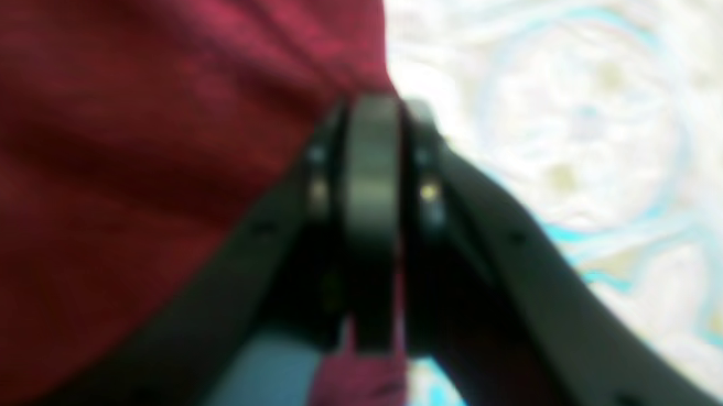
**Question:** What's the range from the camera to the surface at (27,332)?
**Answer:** Estimated at 0.186 m.

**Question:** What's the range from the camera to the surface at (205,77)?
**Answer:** Estimated at 0.183 m.

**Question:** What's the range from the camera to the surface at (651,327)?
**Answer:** Estimated at 0.230 m.

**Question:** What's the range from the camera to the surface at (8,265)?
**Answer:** Estimated at 0.183 m.

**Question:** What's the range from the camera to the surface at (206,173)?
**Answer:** Estimated at 0.185 m.

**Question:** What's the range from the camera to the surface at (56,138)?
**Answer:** Estimated at 0.179 m.

